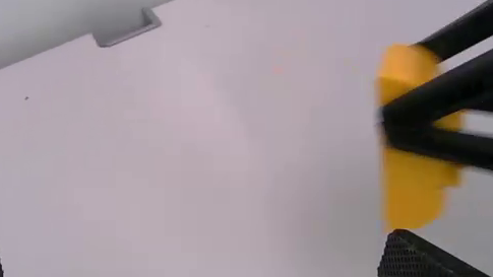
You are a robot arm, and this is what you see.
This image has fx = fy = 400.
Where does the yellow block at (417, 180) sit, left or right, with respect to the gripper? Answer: Right
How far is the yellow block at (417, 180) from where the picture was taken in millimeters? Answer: 135 millimetres
